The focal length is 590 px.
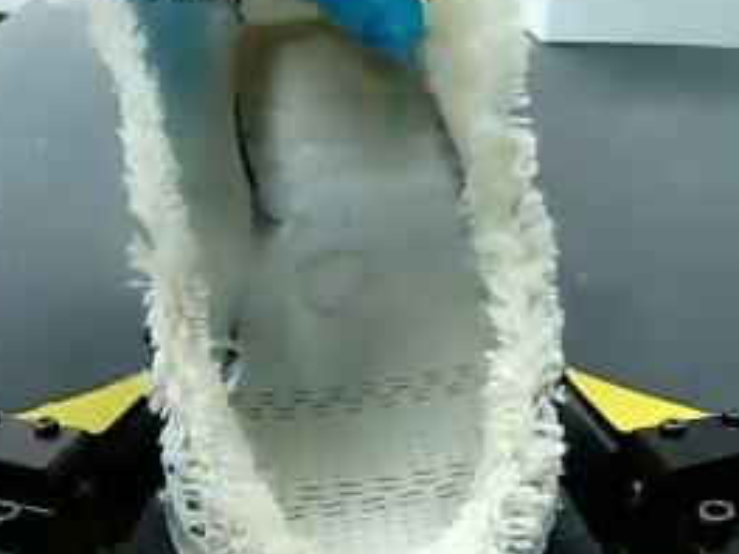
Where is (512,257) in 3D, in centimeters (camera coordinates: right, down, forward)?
(2.4, -0.3, 9.8)

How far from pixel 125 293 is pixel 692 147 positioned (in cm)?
24.0

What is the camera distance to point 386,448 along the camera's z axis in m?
0.117

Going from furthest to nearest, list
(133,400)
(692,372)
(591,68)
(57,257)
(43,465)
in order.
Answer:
(591,68)
(57,257)
(692,372)
(133,400)
(43,465)

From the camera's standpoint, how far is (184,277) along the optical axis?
3.78 inches

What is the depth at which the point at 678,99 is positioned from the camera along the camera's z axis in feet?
0.908

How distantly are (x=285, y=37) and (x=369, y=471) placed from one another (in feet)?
0.350

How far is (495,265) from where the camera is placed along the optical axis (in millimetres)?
99

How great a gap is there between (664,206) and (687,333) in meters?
0.066

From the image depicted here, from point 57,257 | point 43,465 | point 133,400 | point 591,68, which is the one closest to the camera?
point 43,465

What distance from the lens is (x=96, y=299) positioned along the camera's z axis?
0.525 ft

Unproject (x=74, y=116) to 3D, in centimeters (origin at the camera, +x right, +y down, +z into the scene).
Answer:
(-13.7, -7.0, 24.4)

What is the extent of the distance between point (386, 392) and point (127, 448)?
56 mm

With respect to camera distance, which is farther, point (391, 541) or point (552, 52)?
point (552, 52)

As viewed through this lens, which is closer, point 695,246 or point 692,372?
point 692,372

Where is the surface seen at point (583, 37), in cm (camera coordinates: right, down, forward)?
(13.5, -14.5, 33.1)

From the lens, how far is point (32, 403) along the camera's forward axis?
13.1 cm

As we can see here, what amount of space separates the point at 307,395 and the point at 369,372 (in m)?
0.014

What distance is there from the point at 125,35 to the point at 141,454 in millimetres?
79

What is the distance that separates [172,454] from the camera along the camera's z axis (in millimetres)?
81

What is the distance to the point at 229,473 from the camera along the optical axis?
7.9 cm

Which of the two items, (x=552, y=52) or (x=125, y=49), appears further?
(x=552, y=52)

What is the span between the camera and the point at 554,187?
0.696 ft
